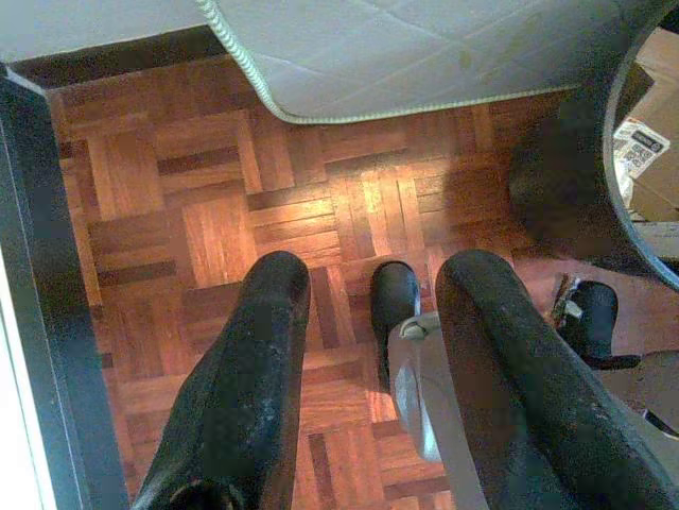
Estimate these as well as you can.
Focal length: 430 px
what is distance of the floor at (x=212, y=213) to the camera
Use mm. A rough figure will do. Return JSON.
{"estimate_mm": 638}

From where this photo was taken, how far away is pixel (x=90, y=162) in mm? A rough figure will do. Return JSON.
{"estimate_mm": 633}

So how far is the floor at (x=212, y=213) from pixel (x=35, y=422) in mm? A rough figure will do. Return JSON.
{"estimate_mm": 349}

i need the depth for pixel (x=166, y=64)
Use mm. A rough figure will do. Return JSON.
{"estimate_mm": 615}

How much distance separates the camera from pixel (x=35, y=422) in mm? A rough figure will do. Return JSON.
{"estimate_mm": 540}

